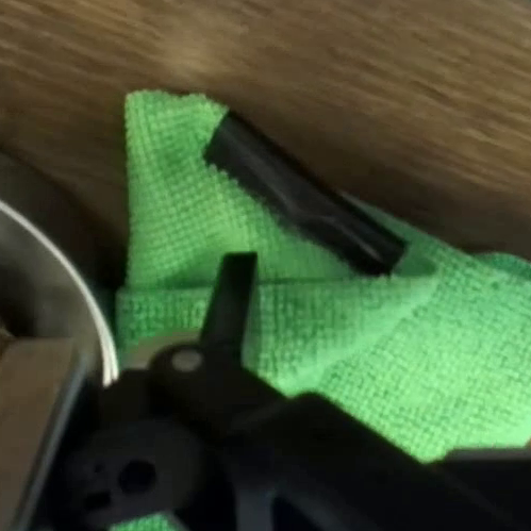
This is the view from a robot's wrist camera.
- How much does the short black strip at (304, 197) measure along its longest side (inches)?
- About 2.0 inches.
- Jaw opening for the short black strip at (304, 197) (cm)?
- About 1.3 centimetres.
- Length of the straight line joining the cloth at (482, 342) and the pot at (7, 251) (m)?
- About 0.114 metres.
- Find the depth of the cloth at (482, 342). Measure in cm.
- About 18.8 centimetres.
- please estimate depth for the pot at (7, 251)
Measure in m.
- About 0.184 metres.
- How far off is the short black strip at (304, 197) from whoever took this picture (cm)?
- About 17.3 centimetres.
